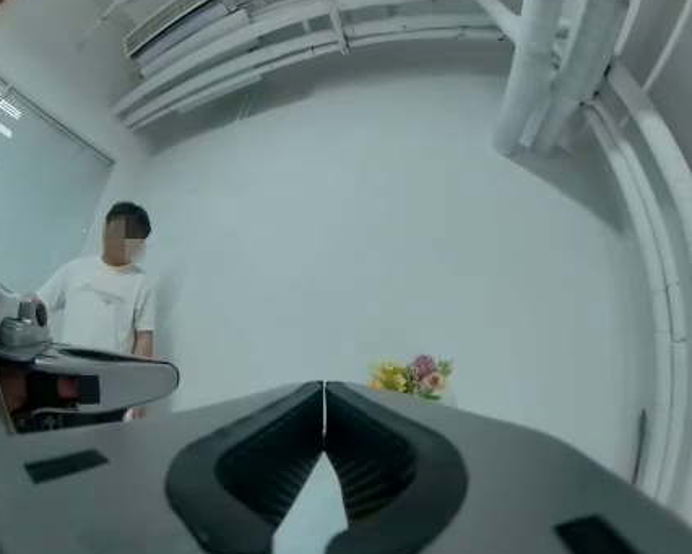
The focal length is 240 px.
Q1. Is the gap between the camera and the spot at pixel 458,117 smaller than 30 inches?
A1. No

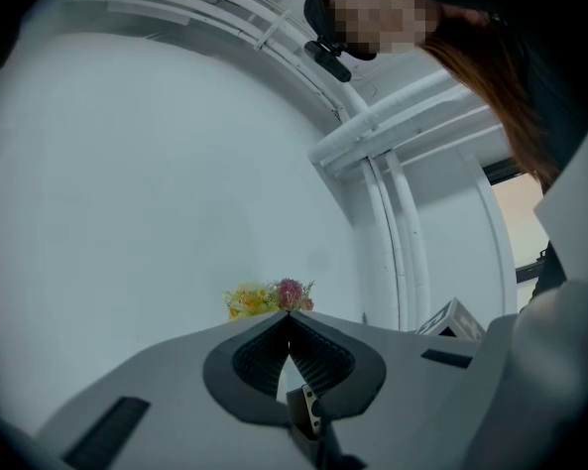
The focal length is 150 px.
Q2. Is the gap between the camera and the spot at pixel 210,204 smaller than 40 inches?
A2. Yes

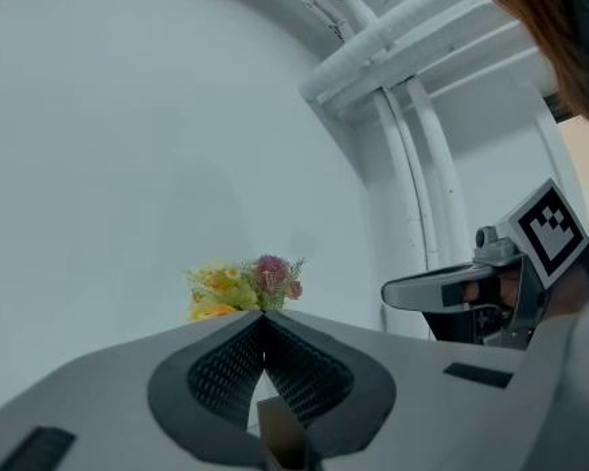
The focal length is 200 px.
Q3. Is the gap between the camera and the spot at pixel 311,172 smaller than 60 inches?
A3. Yes

